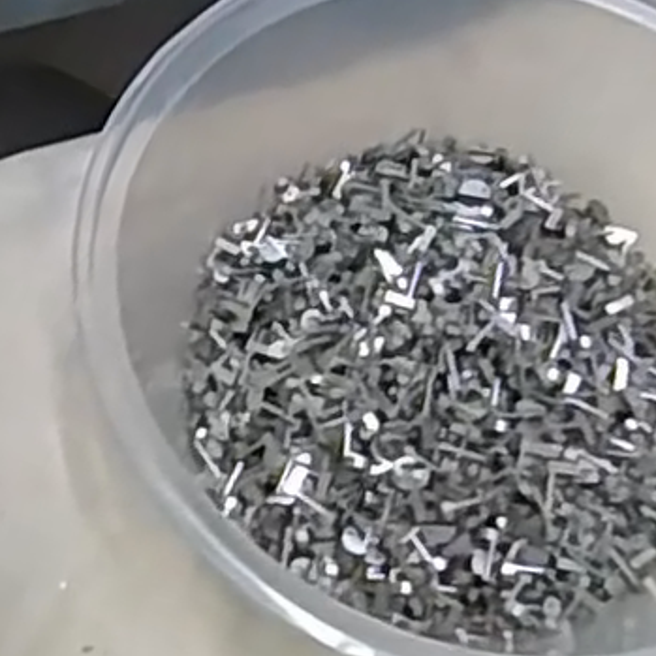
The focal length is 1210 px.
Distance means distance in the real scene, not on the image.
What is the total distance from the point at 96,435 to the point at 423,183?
8.9 cm

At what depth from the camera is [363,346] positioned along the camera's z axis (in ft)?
0.810

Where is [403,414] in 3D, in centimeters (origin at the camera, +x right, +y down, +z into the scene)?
(1.4, 1.6, 24.3)

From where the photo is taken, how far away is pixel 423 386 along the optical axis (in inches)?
9.56

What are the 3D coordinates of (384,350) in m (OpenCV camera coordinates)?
(0.011, 0.004, 0.246)

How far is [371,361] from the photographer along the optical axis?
246 millimetres

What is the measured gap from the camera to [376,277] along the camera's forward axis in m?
0.251

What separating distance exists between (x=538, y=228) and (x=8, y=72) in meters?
0.261

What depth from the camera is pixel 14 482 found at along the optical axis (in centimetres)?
25.3

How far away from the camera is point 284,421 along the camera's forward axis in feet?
0.820

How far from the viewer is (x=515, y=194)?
26.8cm

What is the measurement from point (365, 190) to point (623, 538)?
0.086 m

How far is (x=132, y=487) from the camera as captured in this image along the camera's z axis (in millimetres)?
254

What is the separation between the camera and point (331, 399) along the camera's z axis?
24.7 centimetres

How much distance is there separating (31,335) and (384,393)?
0.265 ft

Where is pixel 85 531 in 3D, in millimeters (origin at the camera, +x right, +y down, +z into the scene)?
(-50, 42, 251)
